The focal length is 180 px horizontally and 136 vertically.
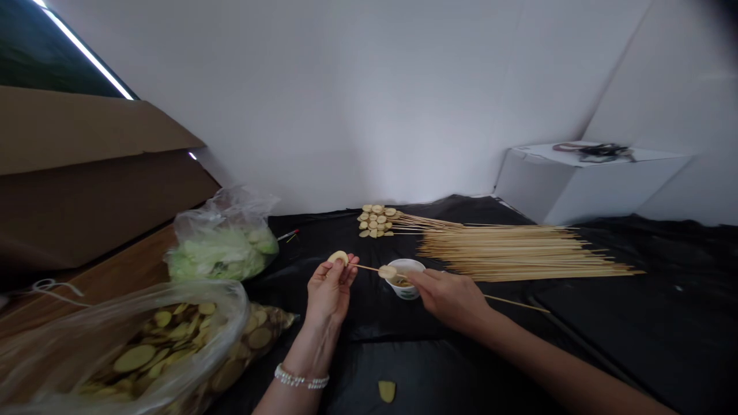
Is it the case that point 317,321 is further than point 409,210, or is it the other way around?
point 409,210

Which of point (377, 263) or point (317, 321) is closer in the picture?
point (317, 321)

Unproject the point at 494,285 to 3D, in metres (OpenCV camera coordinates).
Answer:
(0.231, 0.195, 0.349)

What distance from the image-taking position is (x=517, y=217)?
53.4 cm

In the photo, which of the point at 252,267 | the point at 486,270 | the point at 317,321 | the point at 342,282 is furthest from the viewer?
the point at 252,267

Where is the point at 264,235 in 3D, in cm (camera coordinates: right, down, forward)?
(-28.5, 8.6, 46.2)

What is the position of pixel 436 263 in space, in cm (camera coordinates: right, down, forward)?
(14.3, 16.6, 42.3)

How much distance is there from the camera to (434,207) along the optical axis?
648 millimetres

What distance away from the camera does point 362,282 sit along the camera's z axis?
1.290 feet

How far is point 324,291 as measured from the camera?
27.3 cm

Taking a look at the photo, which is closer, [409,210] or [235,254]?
[235,254]

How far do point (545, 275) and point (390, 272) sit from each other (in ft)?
1.017

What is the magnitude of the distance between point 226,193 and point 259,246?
190 mm

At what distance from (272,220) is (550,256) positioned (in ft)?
2.856

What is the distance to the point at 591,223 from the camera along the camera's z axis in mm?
426

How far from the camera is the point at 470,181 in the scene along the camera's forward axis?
2.171 feet

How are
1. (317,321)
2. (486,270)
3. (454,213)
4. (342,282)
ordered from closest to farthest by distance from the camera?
1. (317,321)
2. (342,282)
3. (486,270)
4. (454,213)

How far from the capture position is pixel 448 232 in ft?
1.629

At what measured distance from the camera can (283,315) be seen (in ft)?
1.092

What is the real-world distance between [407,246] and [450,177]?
38.2 centimetres

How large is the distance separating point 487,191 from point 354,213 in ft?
1.660

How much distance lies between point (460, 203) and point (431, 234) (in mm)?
241

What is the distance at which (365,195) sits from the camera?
0.673 metres
